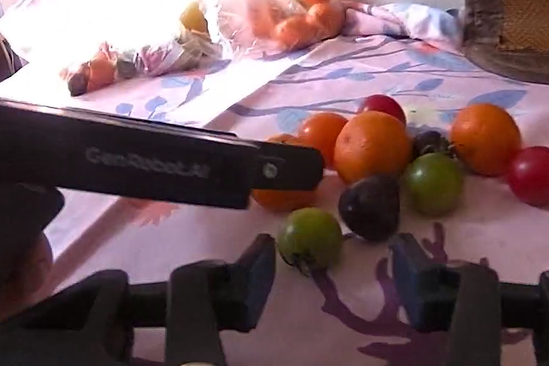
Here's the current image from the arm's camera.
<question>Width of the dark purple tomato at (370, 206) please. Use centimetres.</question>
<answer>A grasp on the dark purple tomato at (370, 206) requires a jaw opening of about 3 centimetres.</answer>
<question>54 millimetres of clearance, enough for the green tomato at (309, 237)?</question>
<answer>Yep.</answer>
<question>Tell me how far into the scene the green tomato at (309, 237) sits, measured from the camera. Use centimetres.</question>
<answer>Looking through the camera, the green tomato at (309, 237) is about 18 centimetres away.</answer>
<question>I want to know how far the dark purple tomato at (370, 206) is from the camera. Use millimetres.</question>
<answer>The dark purple tomato at (370, 206) appears at a camera distance of 196 millimetres.</answer>
